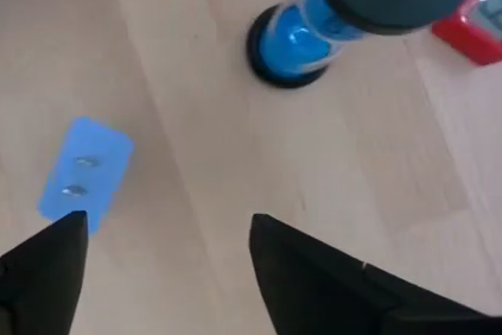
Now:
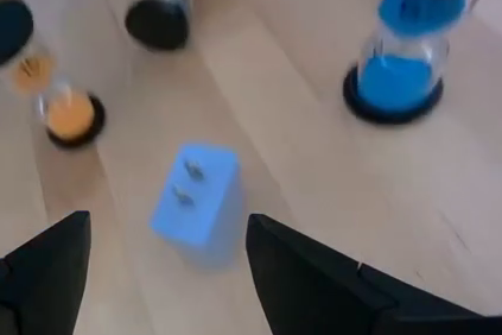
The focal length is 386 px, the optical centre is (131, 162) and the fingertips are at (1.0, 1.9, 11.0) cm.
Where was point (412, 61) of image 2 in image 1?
[317, 40]
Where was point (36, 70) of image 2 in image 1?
out of view
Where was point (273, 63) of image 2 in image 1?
out of view
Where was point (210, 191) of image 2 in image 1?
[103, 181]
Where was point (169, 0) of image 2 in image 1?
out of view
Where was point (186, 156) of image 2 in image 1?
[81, 137]
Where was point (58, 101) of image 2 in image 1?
out of view
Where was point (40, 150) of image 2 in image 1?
out of view
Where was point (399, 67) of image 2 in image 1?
[303, 44]
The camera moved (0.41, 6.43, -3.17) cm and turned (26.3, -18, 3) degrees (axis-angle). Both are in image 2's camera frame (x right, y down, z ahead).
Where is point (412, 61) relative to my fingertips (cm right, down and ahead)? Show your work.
Same point in image 1: (317, 40)
Lens distortion: small
Without the rotation = (317, 40) rotated by (-26.3, 18, -3) degrees = (482, 201)
Shift in y = 201 − 61 = 140 px
Pixels from centre = 201 − 162 = 39 px
Depth = (focal length × move down − pixels from centre × move ahead) ÷ shift = (386 × 6.43 − 39 × (-3.17)) ÷ 140 = (2481.98 − (-123.63)) ÷ 140 = 2605.61 ÷ 140 = 18.6 cm
Right of the camera ≈ 13.7 cm
Down from the camera ≈ -4.9 cm
Offset = (right, down, depth) − fingertips = (13.7, -4.9, 18.6) − (1.0, 1.9, 11.0) = (12.7, -6.8, 7.6) cm
Is that point where the fingertips would close? no
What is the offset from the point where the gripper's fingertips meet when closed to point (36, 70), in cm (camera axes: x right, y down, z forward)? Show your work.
Same point in image 1: out of view, so can't triangulate
Depth by eye ≈ 21.8 cm
Right of the camera = (x − centre x) × depth ÷ focal length = (36 − 131) × 21.8 ÷ 386 = -5.4 cm
Down from the camera = (y − centre y) × depth ÷ focal length = (70 − 162) × 21.8 ÷ 386 = -5.2 cm
Offset = (right, down, depth) − fingertips = (-5.4, -5.2, 21.8) − (1.0, 1.9, 11.0) = (-6.4, -7.1, 10.8) cm
Is that point where the fingertips would close? no
